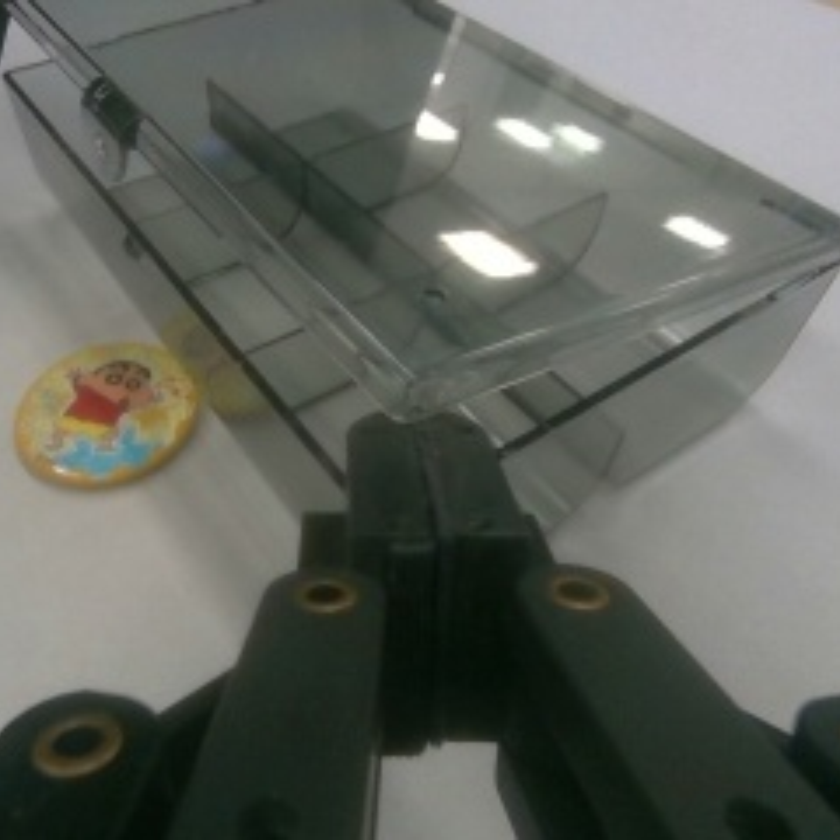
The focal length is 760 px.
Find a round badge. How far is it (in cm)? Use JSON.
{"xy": [110, 411], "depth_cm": 18.1}
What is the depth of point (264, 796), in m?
0.048
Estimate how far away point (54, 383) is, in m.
0.188
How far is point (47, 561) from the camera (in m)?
0.163
